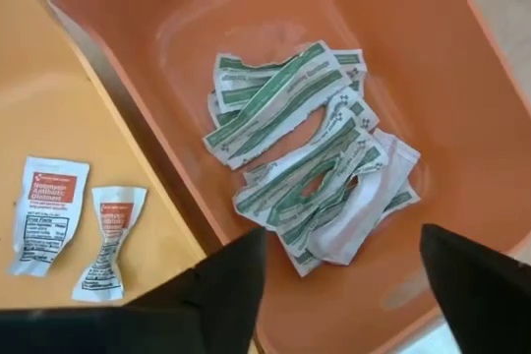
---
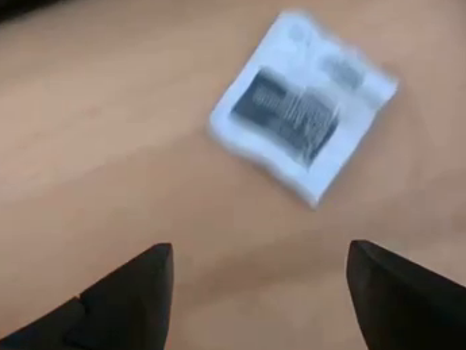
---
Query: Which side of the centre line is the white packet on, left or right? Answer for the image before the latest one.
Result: left
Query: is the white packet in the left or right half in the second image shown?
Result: right
